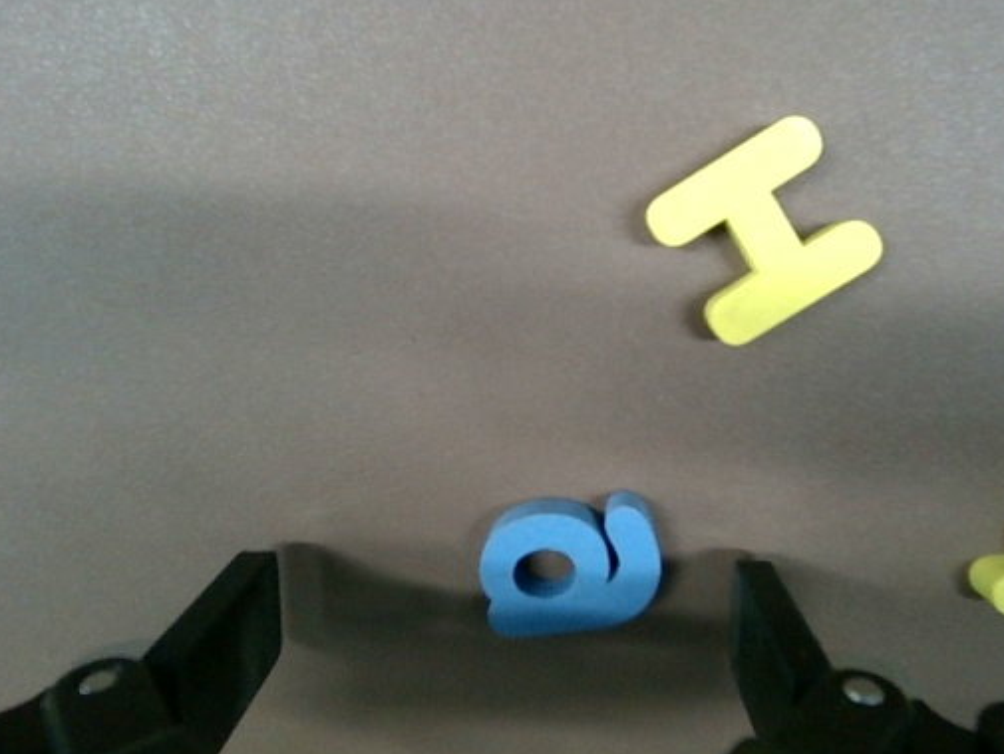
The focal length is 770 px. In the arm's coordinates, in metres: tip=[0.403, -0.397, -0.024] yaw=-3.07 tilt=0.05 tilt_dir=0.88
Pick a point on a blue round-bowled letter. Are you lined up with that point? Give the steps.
Blue round-bowled letter: pixel (569, 567)
Spot straight below the gripper: (506, 596)
Offset right in the picture ~ 0.014 m
Offset up in the picture ~ 0.014 m
Picture right, in the arm's axes = (cos(yaw), sin(yaw)) = (cos(-3.07), sin(-3.07)) = (-0.997, -0.072)
Picture up, in the arm's axes = (-sin(yaw), cos(yaw)) = (0.072, -0.997)
Move = offset right * picture right + offset up * picture up = 0.014 * (-0.997, -0.072) + 0.014 * (0.072, -0.997) = (-0.013, -0.015) m
New position = tip + move = (0.403, -0.397) + (-0.013, -0.015) = (0.390, -0.412) m
Length of the move = sqrt((-0.013)**2 + (-0.015)**2) = 0.01985 m
Lined up (within 0.02 m)? 0.01985 < 0.02, so yes
